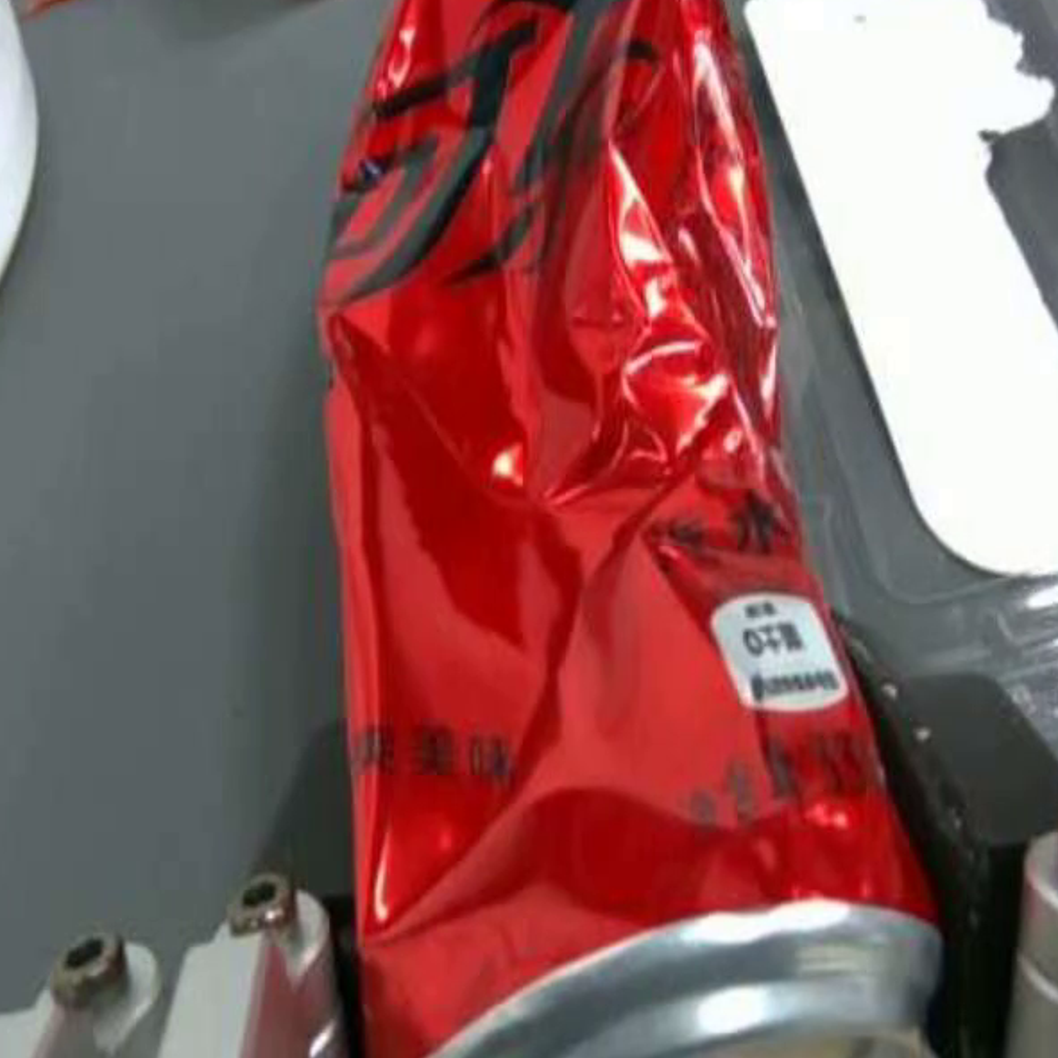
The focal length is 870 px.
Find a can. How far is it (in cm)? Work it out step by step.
Position in the image: (566, 511)
Opposite edges: (343, 602), (808, 564)
Span in pixels = sqrt((808 - 343)^2 + (602 - 564)^2) = 467 px
Actual span ≈ 5.3 cm
Depth = focal length * actual span / span in pixels = 870 * 5.3 / 467 = 9.9 cm
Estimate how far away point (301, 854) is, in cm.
9.2
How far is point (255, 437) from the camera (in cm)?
17.9
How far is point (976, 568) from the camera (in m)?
0.152
